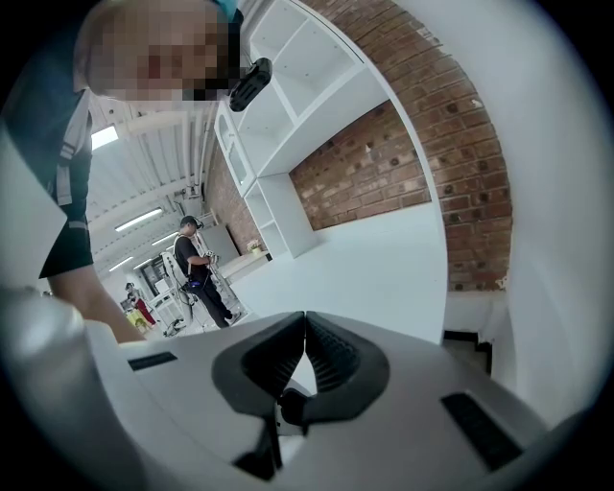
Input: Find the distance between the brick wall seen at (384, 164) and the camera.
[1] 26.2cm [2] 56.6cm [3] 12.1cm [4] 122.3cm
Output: 2
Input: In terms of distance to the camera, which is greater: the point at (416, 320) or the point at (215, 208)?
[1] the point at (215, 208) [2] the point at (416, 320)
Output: 1
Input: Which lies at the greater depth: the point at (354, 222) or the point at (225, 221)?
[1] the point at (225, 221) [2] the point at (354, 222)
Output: 1
